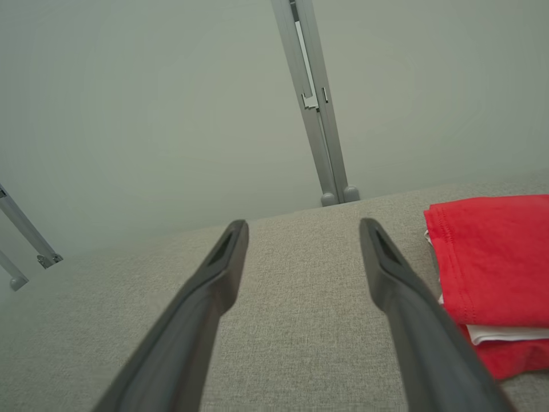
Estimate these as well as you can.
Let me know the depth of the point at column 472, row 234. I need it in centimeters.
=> About 21.3cm
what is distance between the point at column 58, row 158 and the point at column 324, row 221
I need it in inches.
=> About 27.4in
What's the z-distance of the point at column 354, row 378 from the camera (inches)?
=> About 7.9in
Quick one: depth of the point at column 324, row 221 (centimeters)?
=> About 38.9cm
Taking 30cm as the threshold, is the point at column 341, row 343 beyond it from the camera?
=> No
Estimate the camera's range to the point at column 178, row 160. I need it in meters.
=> About 0.690m
